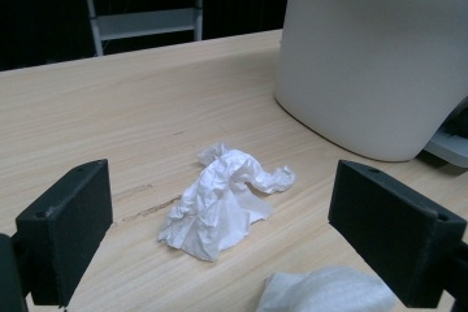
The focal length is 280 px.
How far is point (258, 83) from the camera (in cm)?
38.5
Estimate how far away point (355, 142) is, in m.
0.260
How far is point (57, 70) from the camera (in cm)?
41.0
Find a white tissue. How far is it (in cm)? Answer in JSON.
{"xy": [217, 209], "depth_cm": 18.1}
